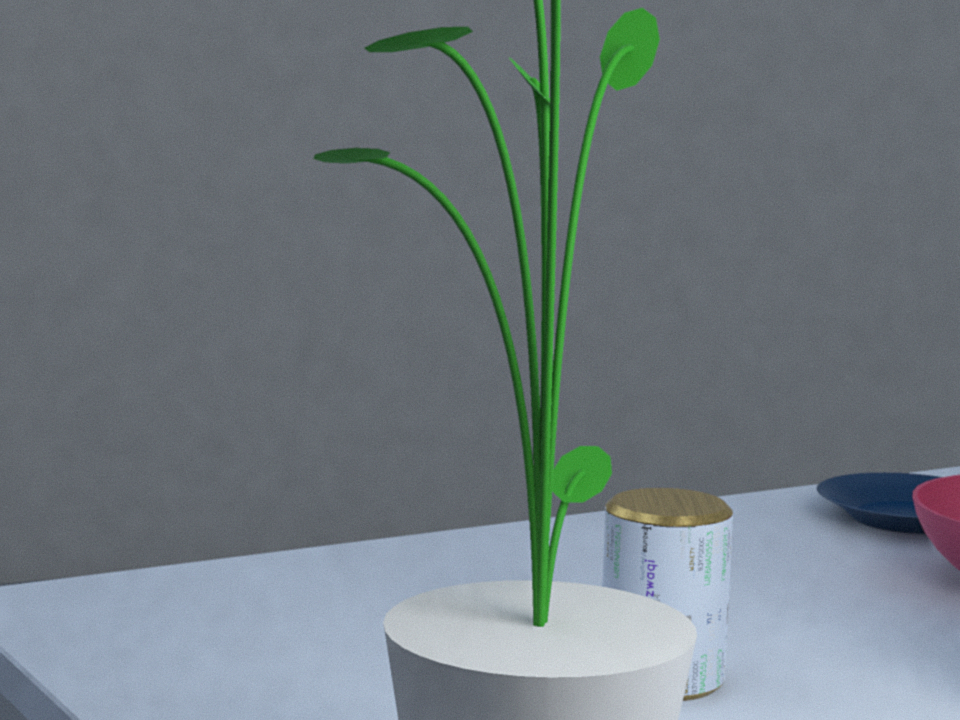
- Please report the distance between the lens and the can at (676, 566). Report lengths in centimetres. No need to be exact. Answer in JSON.
- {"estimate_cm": 121}
- How far is the surface at (669, 494) from where the picture was taken in centimetres? No need to be exact. Answer in JSON.
- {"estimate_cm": 125}
- Between the surface at (473, 317) and the plate at (877, 498), what's closest to the camera? Answer in JSON.
- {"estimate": "plate at (877, 498)"}
- In terms of distance from the camera, by what margin does the surface at (464, 579) exceed the surface at (531, 715) in centimetres? No need to be exact. Answer in JSON.
- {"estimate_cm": 57}
- Can you measure the can at (676, 566) to the plate at (877, 498) in centimetres? No need to be exact. Answer in JSON.
- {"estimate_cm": 52}
- Can you tell how far the surface at (436, 435) is from the camera in centimetres? No need to be exact. Answer in JSON.
- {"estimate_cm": 448}
- Figure out whether the surface at (247, 390) or the surface at (741, 498) is nearer the camera. Answer in JSON.
- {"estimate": "surface at (741, 498)"}
- If I drew a straight line from the surface at (464, 579) to the surface at (436, 435), how long would it be in centimetres? No need to be exact. Answer in JSON.
- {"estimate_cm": 303}
